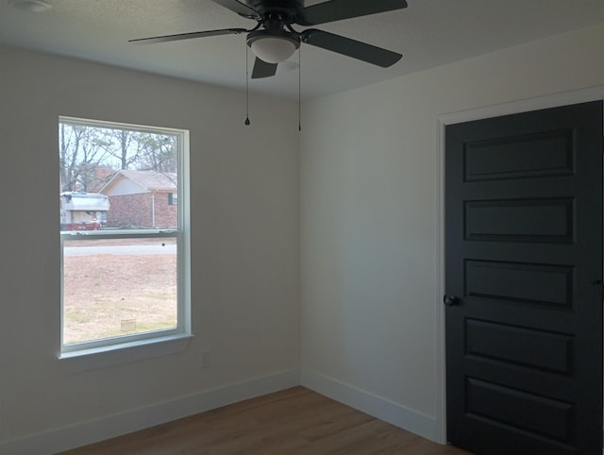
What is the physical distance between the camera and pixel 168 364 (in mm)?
3625

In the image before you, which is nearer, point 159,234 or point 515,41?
point 515,41

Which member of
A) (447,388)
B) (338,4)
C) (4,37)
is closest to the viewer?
(338,4)

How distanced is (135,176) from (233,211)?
32.6 inches

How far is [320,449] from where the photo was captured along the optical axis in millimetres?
3197

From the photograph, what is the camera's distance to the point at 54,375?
10.2 ft

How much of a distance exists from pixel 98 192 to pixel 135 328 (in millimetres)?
1020

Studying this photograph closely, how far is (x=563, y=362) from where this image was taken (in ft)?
8.85

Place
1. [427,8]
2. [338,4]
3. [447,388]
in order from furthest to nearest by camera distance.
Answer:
[447,388]
[427,8]
[338,4]

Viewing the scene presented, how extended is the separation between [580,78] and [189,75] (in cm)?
253

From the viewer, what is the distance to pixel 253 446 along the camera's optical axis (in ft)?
10.6

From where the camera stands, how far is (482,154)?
3045 millimetres

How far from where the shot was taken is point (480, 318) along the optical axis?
3.07 metres

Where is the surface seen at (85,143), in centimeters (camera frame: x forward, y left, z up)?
(330, 148, 58)

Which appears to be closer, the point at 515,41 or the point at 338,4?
the point at 338,4

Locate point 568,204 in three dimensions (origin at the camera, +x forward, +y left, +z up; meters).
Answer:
(2.66, -1.47, 0.13)

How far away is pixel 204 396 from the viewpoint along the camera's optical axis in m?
3.80

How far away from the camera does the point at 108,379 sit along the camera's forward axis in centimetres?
333

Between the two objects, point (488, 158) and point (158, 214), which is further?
point (158, 214)

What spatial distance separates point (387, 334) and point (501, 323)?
0.93 metres

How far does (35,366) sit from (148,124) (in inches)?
70.1

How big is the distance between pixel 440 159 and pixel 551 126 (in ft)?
2.40

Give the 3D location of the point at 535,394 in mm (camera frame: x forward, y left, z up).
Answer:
(2820, -1366, -974)
